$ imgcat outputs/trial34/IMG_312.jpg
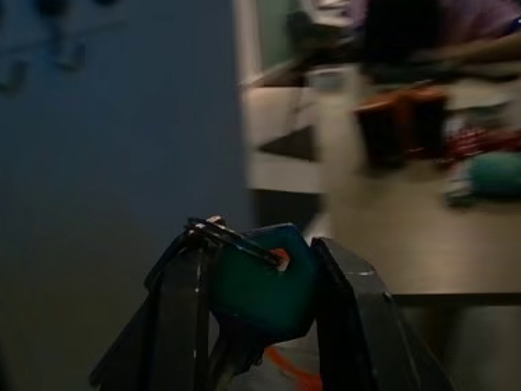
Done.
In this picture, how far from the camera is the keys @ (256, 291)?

100 mm

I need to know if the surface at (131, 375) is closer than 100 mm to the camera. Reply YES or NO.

YES

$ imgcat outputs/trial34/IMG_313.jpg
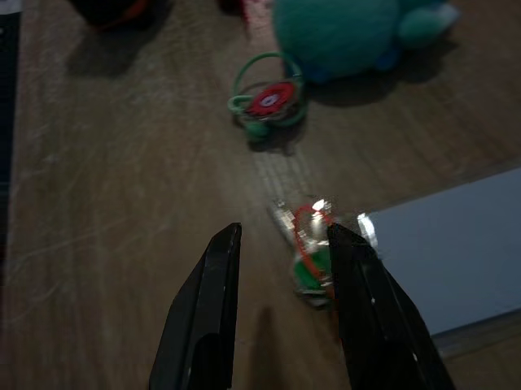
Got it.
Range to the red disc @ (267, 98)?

204 mm

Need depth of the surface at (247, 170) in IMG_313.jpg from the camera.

193 mm

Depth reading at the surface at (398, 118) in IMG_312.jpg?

832 mm

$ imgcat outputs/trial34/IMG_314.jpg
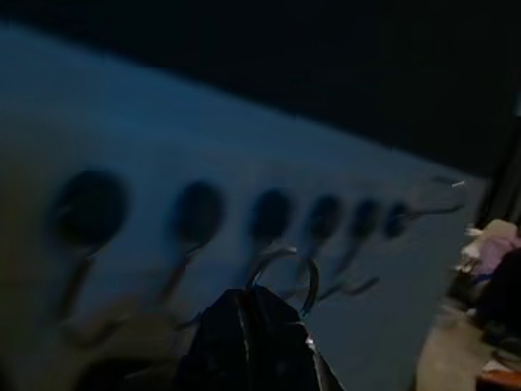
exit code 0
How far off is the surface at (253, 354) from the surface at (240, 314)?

13 mm

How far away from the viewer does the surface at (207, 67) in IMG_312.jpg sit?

396 mm

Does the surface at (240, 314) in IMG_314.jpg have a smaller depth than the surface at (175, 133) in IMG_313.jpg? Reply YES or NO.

YES

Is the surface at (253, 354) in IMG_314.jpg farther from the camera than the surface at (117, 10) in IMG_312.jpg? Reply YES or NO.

NO

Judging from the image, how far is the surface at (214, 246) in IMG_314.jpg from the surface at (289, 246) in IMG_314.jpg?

48 mm

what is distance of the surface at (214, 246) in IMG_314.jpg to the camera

185 mm

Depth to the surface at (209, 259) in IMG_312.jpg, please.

103 mm

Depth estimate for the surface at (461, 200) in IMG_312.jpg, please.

722 mm

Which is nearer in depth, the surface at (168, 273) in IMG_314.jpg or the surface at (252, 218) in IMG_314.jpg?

the surface at (168, 273) in IMG_314.jpg

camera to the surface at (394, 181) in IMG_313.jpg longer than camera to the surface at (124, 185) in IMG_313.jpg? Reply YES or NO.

NO

